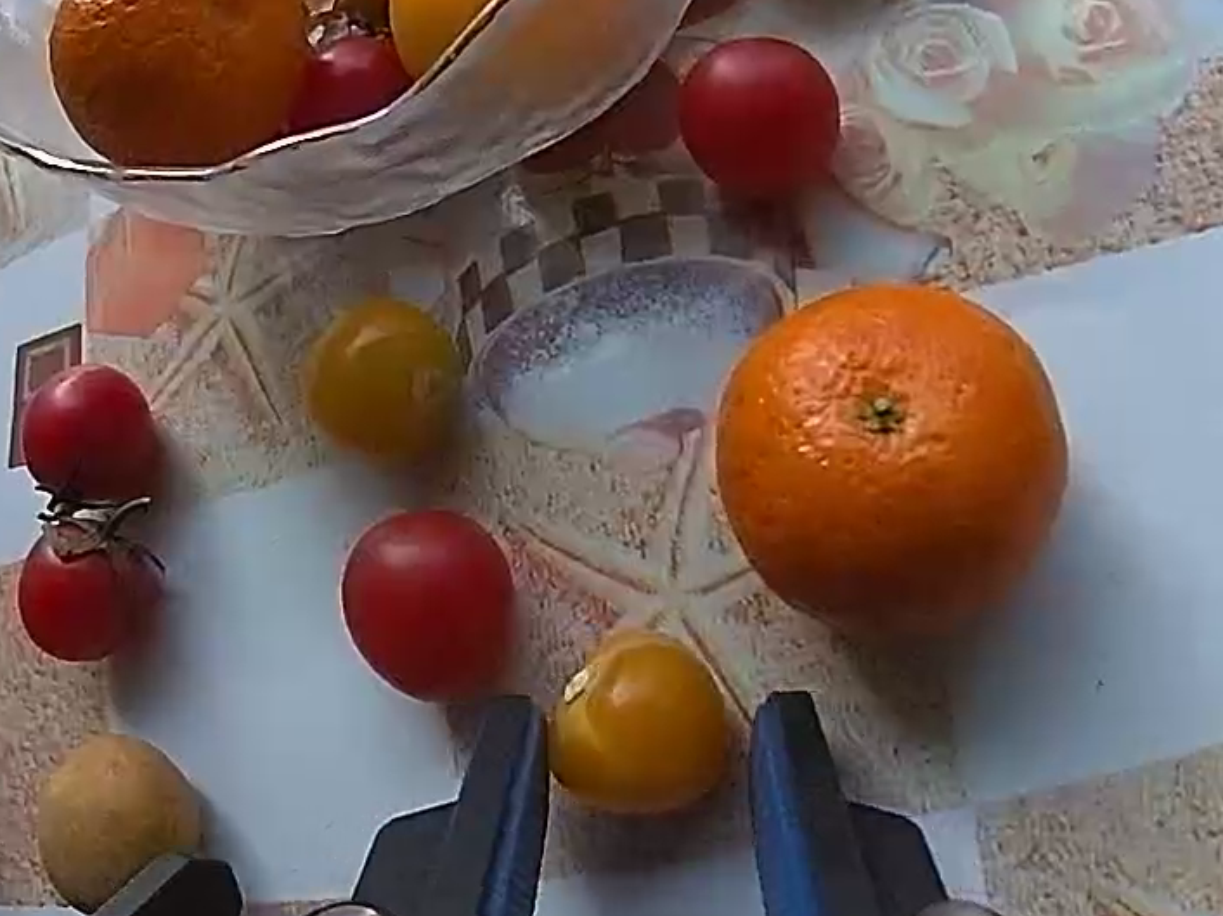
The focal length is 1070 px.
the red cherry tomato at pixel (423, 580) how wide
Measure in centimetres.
Approximately 2.2 cm.

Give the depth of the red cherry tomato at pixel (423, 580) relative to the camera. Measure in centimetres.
Approximately 12.8 cm.

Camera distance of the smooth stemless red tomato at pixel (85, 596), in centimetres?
Approximately 14.6 cm.

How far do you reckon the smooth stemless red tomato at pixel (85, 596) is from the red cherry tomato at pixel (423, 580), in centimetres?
Approximately 6.2 cm.

